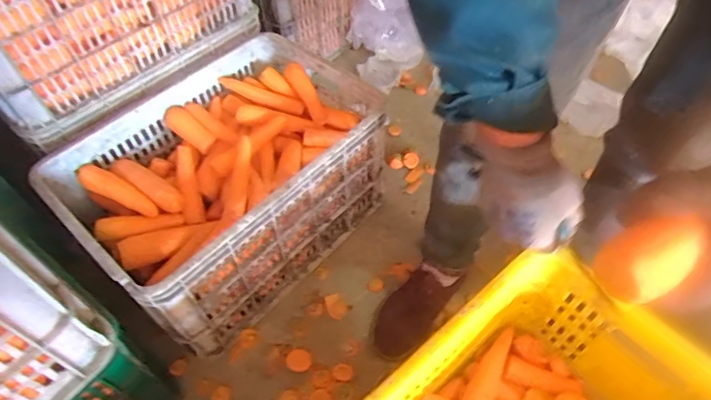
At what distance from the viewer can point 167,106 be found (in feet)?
3.079

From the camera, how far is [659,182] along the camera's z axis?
281 mm

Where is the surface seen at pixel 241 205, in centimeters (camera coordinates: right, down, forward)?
(-19.7, 1.0, 81.3)

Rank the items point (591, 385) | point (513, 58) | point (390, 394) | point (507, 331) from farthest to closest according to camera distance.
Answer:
point (507, 331) > point (591, 385) > point (390, 394) > point (513, 58)

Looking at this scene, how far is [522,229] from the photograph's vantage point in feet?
1.343

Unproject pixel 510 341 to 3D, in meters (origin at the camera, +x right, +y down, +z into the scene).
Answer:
(0.246, 0.224, 0.744)

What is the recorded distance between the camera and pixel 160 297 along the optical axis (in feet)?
2.144

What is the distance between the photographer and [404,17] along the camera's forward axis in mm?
1371

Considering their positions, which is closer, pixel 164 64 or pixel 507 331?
pixel 507 331

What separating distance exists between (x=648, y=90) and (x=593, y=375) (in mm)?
389

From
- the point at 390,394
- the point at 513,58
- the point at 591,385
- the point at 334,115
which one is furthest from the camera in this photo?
the point at 334,115

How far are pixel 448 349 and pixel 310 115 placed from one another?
22.03 inches

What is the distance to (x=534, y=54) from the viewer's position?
339 millimetres

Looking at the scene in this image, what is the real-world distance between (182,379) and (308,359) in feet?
0.760

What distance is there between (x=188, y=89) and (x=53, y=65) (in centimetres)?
23.9

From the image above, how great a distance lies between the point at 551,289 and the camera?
2.118 feet

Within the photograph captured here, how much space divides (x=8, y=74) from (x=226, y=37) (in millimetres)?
408

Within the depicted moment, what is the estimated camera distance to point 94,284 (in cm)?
89.9

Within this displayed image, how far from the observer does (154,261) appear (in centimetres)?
79.2

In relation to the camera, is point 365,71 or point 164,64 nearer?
point 164,64

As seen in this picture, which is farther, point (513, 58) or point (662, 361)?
point (662, 361)

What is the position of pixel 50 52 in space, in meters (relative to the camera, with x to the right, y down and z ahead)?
(-0.561, -0.271, 0.864)

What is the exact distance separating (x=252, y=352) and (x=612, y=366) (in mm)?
592
